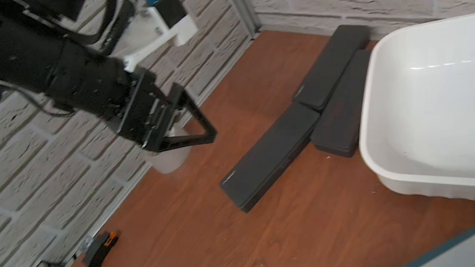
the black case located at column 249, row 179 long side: 19 centimetres
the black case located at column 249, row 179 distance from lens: 46 centimetres
